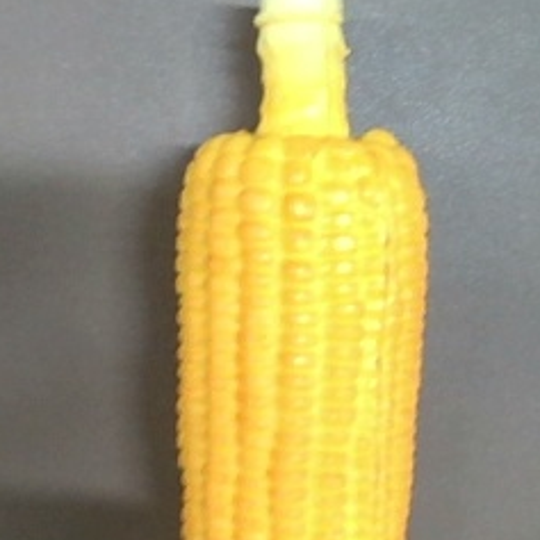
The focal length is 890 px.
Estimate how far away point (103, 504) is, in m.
0.214
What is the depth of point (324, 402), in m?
0.161
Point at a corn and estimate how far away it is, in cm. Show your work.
Position in the image: (304, 456)
Opposite edges: (178, 430), (418, 430)
Size in the image = 418 − 178 = 240 px
Real size ≈ 4.7 cm
Distance = focal length × real size / size in the image = 890 × 4.7 / 240 = 17.4 cm
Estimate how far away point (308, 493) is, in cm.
16.5
